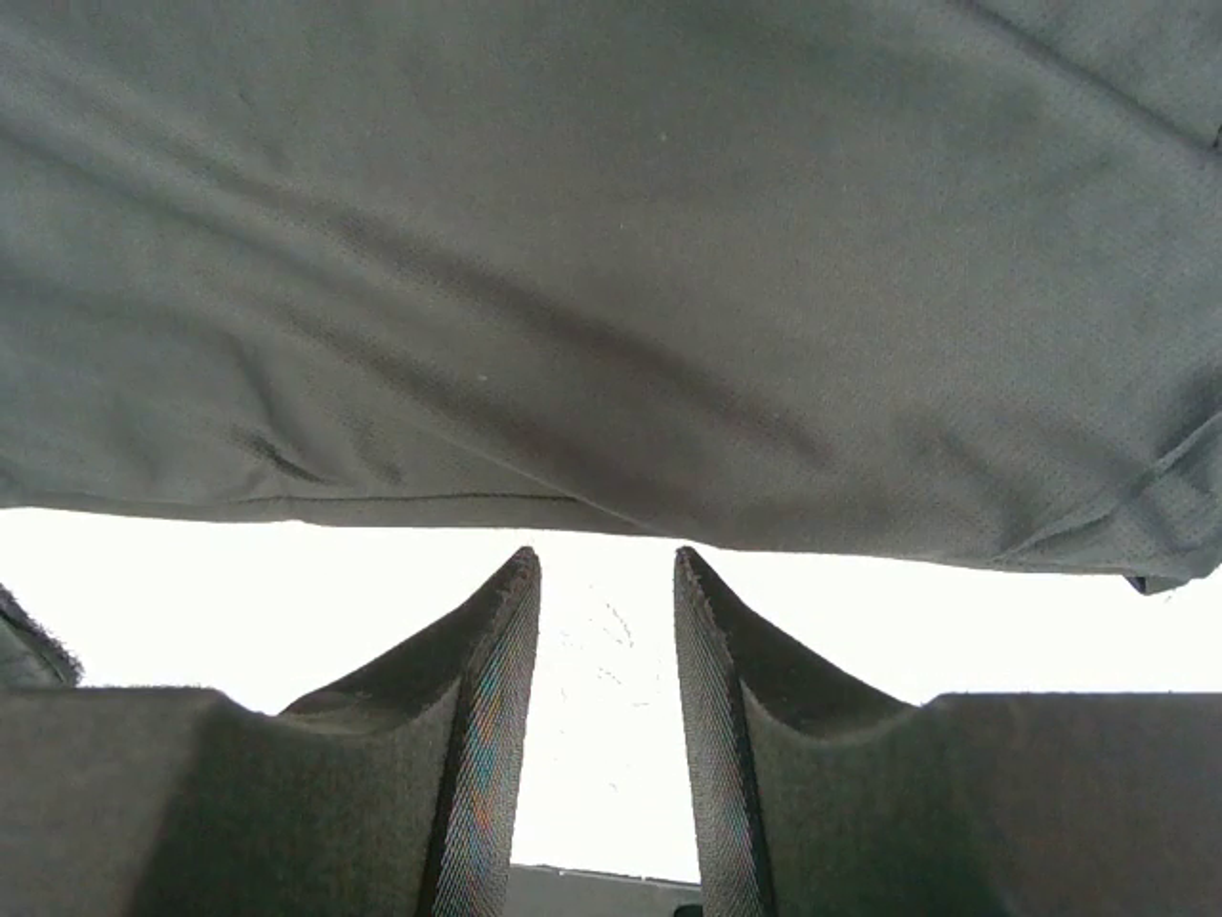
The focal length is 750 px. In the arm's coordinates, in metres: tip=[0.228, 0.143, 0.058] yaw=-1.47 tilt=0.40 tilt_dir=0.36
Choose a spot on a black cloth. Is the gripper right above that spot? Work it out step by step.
Black cloth: at (770, 276)
Where the gripper would land: (627, 456)
Gap right in the image ≈ 0.032 m
Gap up in the image ≈ 0.047 m
Image right, in the arm's axes = (cos(yaw), sin(yaw)) = (cos(-1.47), sin(-1.47)) = (0.101, -0.995)
Image up, in the arm's axes = (-sin(yaw), cos(yaw)) = (0.995, 0.101)
Move = gap right · image right + gap up · image up = 0.032 · (0.101, -0.995) + 0.047 · (0.995, 0.101) = (0.050, -0.027) m
Target = tip + move = (0.228, 0.143) + (0.050, -0.027) = (0.278, 0.116) m
Distance to move = √(0.050² + (-0.027)²) = 0.057 m
Lined up (within 0.02 m)? 0.057 ≥ 0.02, so no
